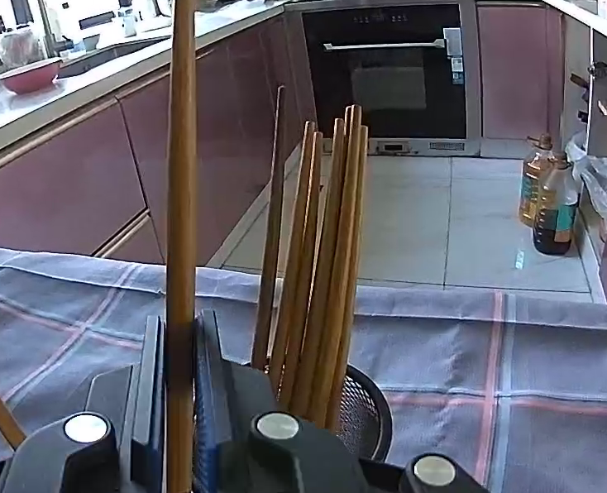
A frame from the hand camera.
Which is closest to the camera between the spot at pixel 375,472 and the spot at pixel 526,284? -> The spot at pixel 375,472.
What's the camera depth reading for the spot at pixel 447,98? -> 225cm.
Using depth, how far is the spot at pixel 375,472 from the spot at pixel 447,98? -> 238cm.
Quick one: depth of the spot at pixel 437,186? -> 217cm.
